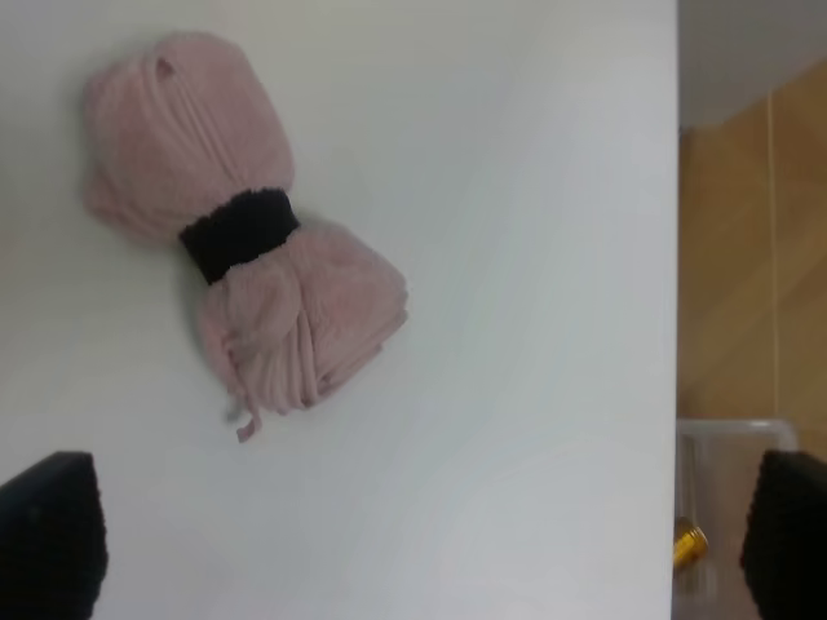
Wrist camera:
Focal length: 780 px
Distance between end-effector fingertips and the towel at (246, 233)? 0.265 m
